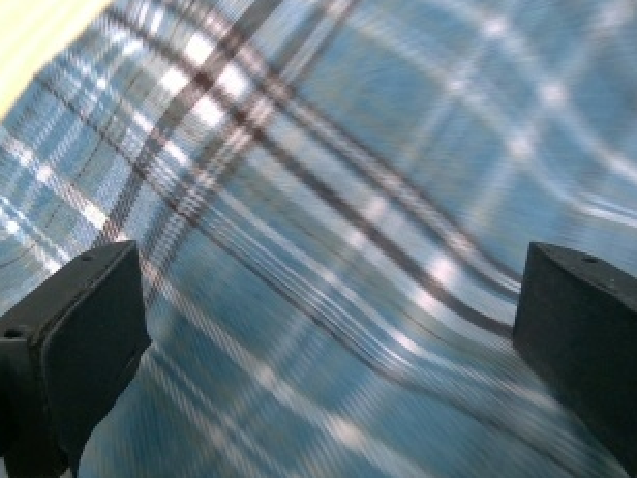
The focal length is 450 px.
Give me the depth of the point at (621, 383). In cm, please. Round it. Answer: 7
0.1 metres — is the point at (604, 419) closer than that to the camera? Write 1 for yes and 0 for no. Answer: 1
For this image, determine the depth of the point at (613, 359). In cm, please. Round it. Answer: 7
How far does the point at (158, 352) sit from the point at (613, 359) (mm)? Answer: 86
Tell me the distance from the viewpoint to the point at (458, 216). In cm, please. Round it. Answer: 12
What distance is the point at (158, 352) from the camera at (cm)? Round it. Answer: 10
